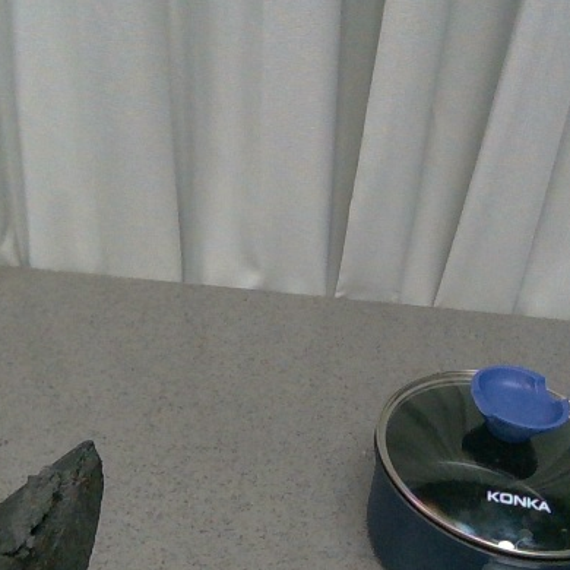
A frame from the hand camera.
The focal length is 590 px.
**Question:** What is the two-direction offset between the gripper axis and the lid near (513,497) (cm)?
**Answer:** 12.4 cm to the right and 17.6 cm down

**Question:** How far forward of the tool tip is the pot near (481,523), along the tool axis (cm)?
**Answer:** 15.6 cm

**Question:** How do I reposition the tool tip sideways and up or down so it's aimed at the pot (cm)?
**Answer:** 9.9 cm to the right and 17.7 cm down

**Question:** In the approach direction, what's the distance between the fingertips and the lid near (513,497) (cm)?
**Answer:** 17.6 cm

